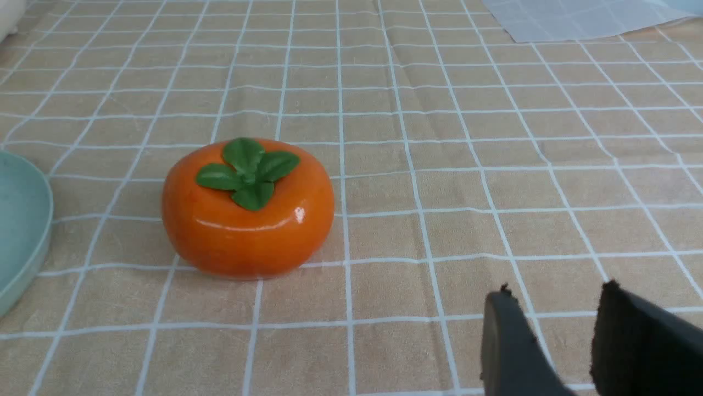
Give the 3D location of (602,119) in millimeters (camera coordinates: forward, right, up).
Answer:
(392, 189, 69)

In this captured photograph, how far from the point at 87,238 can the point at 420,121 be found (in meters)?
0.244

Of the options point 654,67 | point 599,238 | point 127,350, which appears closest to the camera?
point 127,350

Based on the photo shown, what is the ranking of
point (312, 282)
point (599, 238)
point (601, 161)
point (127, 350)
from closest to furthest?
point (127, 350) → point (312, 282) → point (599, 238) → point (601, 161)

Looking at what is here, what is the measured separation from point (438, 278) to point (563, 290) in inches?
2.62

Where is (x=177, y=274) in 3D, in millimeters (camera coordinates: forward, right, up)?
(273, -101, -37)

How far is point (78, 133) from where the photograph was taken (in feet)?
1.223

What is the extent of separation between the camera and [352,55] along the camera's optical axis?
1.550ft

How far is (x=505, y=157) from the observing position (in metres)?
0.356

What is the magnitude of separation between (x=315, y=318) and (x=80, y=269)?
135 mm

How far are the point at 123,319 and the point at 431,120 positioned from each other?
0.256 metres

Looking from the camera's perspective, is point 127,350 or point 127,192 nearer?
point 127,350

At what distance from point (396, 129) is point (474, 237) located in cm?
12.2

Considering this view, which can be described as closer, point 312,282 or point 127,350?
point 127,350

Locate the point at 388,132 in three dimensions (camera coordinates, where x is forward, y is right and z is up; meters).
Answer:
(0.378, 0.020, 0.056)

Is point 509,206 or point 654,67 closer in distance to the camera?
point 509,206

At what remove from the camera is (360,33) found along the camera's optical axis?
508mm

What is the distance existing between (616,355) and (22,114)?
0.443 m

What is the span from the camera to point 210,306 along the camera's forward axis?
0.259 m

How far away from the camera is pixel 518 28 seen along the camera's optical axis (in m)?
0.514

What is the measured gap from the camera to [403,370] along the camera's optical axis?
9.19 inches

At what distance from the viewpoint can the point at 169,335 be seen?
0.805ft

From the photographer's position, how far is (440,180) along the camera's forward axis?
33.6 cm
